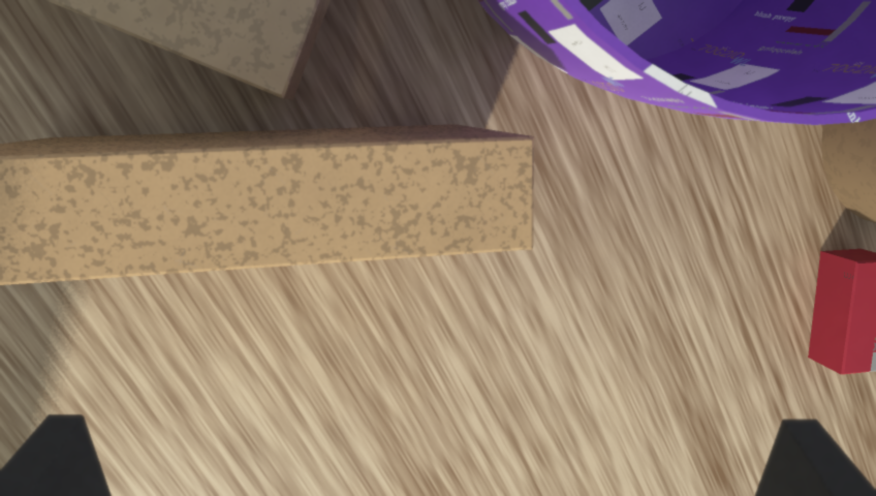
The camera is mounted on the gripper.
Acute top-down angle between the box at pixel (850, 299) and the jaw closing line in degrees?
88 degrees.
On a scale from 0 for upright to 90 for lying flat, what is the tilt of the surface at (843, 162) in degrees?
4 degrees.
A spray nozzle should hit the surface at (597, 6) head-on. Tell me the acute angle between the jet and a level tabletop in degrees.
90 degrees.
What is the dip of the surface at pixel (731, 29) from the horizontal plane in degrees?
72 degrees.
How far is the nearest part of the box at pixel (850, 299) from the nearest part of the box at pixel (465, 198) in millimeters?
175 millimeters.
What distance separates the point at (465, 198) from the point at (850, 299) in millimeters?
215 millimeters.
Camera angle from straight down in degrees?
16 degrees.
